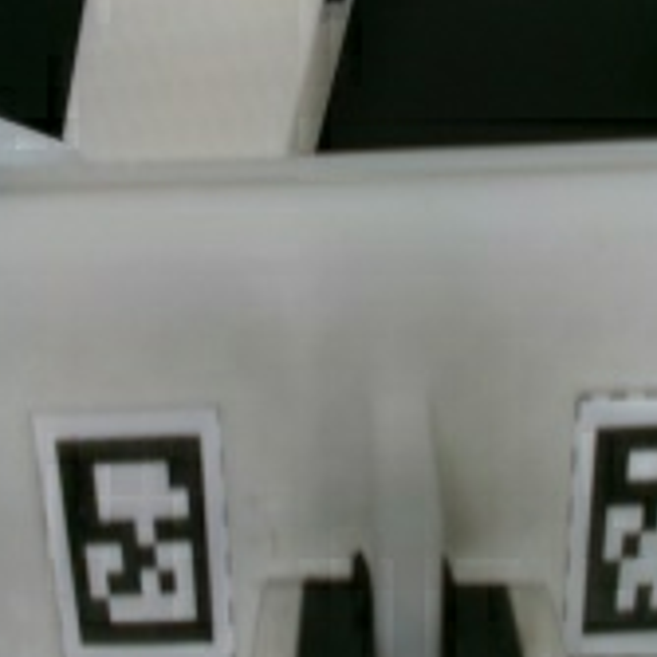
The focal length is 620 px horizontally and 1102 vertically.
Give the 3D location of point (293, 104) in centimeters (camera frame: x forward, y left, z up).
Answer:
(15.4, 0.9, 3.1)

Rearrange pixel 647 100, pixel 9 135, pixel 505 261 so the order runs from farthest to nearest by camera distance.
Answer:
pixel 9 135 → pixel 647 100 → pixel 505 261

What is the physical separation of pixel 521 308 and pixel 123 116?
12.4 centimetres

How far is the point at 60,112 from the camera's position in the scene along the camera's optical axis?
0.688 ft

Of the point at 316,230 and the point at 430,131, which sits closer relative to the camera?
the point at 316,230

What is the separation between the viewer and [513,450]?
0.080 meters

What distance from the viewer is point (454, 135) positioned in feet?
0.570

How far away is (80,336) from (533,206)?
5.7cm

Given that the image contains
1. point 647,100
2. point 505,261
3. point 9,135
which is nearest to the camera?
point 505,261

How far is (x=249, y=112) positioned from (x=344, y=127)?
0.036 metres

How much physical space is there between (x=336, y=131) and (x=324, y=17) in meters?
0.031

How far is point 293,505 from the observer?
3.28 inches

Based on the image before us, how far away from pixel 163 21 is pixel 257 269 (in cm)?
9.7

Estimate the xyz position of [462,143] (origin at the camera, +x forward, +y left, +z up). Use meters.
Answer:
(0.174, -0.038, 0.030)

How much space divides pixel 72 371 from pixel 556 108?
130 mm

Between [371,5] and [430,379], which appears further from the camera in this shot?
[371,5]

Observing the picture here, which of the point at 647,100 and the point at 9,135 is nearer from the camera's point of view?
the point at 647,100

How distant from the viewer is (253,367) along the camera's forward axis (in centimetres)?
8.0

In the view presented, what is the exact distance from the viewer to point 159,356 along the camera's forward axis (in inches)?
3.17

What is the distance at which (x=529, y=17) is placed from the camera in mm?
162

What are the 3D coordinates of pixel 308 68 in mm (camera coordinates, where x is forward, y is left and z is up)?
(153, 5, 36)

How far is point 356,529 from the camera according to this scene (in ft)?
0.273

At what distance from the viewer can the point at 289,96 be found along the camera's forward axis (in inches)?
6.05
